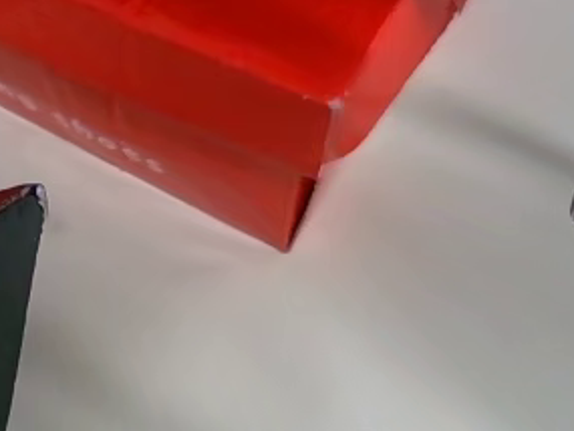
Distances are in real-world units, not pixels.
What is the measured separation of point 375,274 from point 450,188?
0.040 meters

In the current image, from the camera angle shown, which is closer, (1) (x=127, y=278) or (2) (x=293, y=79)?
(2) (x=293, y=79)

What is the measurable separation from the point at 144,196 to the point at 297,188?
0.203ft

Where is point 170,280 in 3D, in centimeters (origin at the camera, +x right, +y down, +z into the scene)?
(-3.5, 1.9, 23.9)

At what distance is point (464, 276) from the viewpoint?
0.246 meters

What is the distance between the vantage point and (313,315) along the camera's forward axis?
237 millimetres

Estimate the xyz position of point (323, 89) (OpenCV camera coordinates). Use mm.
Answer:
(8, -28, 178)

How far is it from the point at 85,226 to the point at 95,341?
0.122 ft

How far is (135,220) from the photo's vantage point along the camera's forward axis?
9.73 inches

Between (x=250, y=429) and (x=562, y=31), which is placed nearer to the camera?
(x=250, y=429)

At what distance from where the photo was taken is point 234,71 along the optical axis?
0.593 ft

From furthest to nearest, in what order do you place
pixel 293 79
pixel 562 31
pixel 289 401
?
pixel 562 31, pixel 289 401, pixel 293 79

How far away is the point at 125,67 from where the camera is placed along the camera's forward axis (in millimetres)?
198

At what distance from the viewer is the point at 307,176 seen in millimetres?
204

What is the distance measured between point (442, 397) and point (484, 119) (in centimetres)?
9.8

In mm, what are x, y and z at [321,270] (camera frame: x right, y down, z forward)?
(10, 17, 244)

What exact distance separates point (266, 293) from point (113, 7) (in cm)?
9.7

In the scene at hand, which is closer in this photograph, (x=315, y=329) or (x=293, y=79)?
(x=293, y=79)

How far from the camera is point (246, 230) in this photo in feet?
0.806

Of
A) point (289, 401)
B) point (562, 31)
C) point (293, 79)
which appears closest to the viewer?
point (293, 79)

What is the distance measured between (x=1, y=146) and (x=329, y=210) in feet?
0.355

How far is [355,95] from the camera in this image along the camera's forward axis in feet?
0.614

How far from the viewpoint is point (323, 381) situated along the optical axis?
0.749 feet
